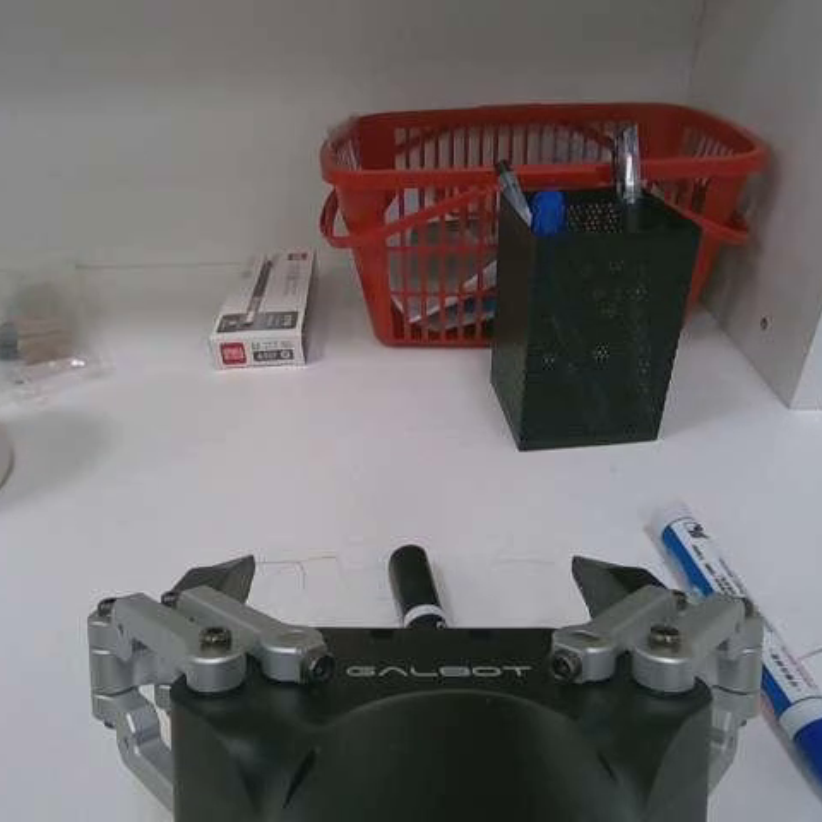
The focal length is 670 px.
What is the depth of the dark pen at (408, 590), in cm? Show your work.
Actual size: about 1.7 cm
Opposite edges: (392, 595), (435, 583)
Apparent size = sqrt((435 - 392)^2 + (595 - 583)^2) = 45 px
Depth = focal length * actual size / apparent size = 670 * 1.7 / 45 = 25.3 cm
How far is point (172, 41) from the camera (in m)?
0.48
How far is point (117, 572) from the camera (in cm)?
27.9
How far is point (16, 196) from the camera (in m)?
0.55
